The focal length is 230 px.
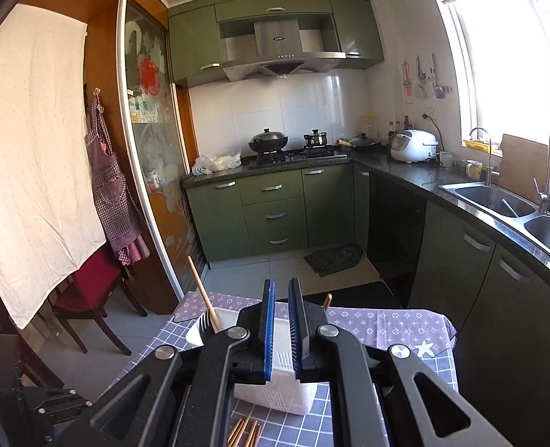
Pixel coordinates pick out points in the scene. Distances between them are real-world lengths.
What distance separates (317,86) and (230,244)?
164.3 cm

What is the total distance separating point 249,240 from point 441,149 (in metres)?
1.621

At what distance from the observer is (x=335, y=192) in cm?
172.0

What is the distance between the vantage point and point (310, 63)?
1.544 meters

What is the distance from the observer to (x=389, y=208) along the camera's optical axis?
1177mm

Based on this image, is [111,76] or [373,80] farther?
[373,80]

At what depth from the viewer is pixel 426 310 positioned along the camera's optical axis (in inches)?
14.59

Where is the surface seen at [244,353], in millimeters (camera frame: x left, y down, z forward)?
(10, 43, 68)

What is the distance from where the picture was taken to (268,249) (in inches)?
74.97

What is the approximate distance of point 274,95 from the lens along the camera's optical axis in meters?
1.891

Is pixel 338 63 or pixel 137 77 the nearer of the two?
pixel 137 77

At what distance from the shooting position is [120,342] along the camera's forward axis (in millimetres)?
1083

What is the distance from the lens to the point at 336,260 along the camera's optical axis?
1.783 meters

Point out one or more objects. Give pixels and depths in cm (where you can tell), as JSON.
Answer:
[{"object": "double sink", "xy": [504, 205]}, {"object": "red chair", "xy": [92, 285], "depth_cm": 97.9}, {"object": "caddy", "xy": [275, 397], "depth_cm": 22.1}]

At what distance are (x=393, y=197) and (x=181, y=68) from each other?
5.817 ft

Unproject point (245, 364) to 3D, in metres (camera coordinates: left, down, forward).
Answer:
(0.009, 0.044, 0.063)

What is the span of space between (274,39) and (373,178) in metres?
1.369
